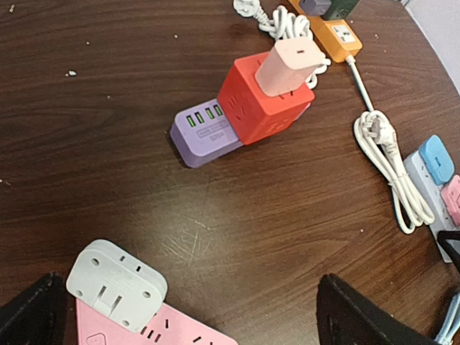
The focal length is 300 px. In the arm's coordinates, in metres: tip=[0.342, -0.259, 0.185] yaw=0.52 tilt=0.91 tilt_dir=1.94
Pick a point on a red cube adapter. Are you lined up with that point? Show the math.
Red cube adapter: pixel (264, 99)
Going straight down, the gripper lands at: (163, 287)
Offset right in the picture ≈ 0.077 m
Offset up in the picture ≈ 0.142 m
Picture right, in the arm's axes = (cos(yaw), sin(yaw)) = (cos(0.52), sin(0.52)) = (0.868, 0.497)
Picture up, in the arm's axes = (-sin(yaw), cos(yaw)) = (-0.497, 0.868)
Move = offset right × picture right + offset up × picture up = 0.077 × (0.868, 0.497) + 0.142 × (-0.497, 0.868) = (-0.004, 0.162) m
Target = tip + move = (0.342, -0.259) + (-0.004, 0.162) = (0.338, -0.097) m
Distance to move = √((-0.004)² + 0.162²) = 0.162 m
Lined up (within 0.02 m)? 0.162 ≥ 0.02, so no
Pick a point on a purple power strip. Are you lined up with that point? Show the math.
Purple power strip: pixel (203, 133)
Going straight down, the gripper lands at: (163, 287)
Offset right in the picture ≈ 0.039 m
Offset up in the picture ≈ 0.138 m
Picture right, in the arm's axes = (cos(yaw), sin(yaw)) = (cos(0.52), sin(0.52)) = (0.868, 0.497)
Picture up, in the arm's axes = (-sin(yaw), cos(yaw)) = (-0.497, 0.868)
Move = offset right × picture right + offset up × picture up = 0.039 × (0.868, 0.497) + 0.138 × (-0.497, 0.868) = (-0.035, 0.139) m
Target = tip + move = (0.342, -0.259) + (-0.035, 0.139) = (0.307, -0.120) m
Distance to move = √((-0.035)² + 0.139²) = 0.143 m
Lined up (within 0.02 m)? 0.143 ≥ 0.02, so no
